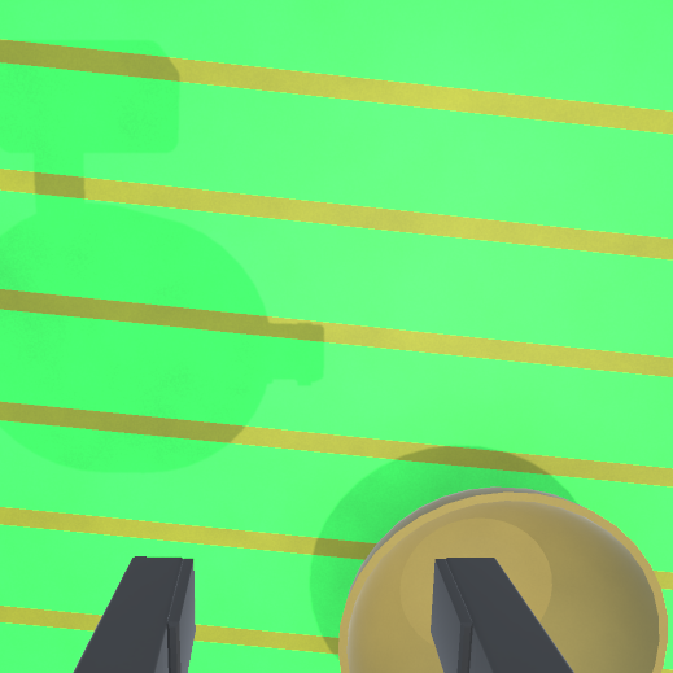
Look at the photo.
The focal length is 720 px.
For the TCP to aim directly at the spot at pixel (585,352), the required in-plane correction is eleven centimetres right and one centimetre up.
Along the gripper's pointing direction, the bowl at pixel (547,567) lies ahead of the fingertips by fourteen centimetres.
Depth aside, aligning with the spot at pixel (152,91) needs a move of five centimetres left and ten centimetres up.
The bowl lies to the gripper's right.
